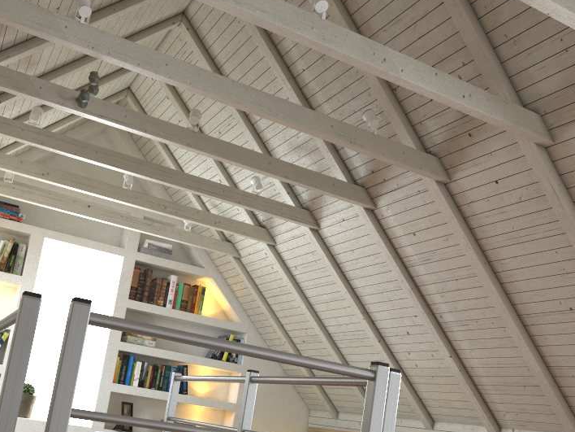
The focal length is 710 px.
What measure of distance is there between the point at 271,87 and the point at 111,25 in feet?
2.88

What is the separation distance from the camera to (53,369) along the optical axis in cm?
547

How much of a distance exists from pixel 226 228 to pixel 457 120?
2.03 m

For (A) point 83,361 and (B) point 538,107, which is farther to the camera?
(A) point 83,361

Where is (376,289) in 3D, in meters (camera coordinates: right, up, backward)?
(0.53, -0.44, -4.26)

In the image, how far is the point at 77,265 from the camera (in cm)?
567

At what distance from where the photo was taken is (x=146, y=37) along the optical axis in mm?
4166

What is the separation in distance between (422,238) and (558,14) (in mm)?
1763

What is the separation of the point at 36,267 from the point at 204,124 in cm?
168

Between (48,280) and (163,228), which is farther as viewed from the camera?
(48,280)

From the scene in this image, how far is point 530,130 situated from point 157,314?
11.8 ft

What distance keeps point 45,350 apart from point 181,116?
215 cm

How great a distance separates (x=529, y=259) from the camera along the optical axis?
126 inches

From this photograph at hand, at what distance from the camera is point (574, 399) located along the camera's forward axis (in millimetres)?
3434

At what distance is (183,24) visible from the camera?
4.27 metres

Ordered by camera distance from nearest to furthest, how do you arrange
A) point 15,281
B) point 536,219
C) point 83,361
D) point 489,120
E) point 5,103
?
point 489,120 < point 536,219 < point 5,103 < point 15,281 < point 83,361

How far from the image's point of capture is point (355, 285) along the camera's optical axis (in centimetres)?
442

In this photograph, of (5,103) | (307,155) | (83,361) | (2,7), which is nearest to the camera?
(2,7)

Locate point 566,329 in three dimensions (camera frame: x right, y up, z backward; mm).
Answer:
(1281, -520, -3247)

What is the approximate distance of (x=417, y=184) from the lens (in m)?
3.51

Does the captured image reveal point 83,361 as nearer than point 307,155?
No

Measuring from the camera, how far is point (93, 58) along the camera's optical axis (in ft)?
13.1

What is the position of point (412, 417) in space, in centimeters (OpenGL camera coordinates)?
(85, -137, -474)
